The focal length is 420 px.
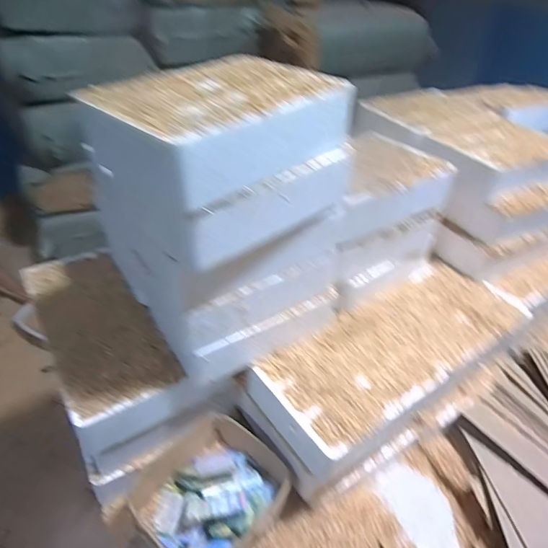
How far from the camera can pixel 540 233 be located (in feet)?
2.666

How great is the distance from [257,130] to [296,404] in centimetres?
36.4

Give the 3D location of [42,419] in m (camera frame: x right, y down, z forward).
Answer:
(-0.845, 0.530, 1.526)

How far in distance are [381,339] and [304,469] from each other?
232 millimetres

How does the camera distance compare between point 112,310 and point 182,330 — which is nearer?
point 182,330

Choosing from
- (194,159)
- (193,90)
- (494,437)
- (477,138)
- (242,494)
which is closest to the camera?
(194,159)

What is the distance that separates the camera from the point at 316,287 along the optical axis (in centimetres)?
61.5

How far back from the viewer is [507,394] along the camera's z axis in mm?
795

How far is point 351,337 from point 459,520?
1.115ft

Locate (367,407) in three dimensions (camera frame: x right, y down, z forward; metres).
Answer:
(0.127, 0.181, 0.569)

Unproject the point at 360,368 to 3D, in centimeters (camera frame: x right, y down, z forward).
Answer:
(12.8, 14.1, 62.0)

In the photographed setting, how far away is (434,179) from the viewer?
0.639 metres

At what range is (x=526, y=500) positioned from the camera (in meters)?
0.631

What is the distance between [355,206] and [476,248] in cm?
34.4

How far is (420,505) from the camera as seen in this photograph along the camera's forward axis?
69.3 centimetres

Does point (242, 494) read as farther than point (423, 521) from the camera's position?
No

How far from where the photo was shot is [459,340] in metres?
0.683

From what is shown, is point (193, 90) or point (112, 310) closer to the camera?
point (193, 90)

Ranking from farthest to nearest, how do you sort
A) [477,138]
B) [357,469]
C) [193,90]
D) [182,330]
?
[477,138], [357,469], [182,330], [193,90]

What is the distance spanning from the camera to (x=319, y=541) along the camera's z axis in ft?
1.990

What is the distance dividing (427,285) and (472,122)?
361 mm

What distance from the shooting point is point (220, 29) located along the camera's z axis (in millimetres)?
1961

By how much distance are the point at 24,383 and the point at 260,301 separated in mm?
1594
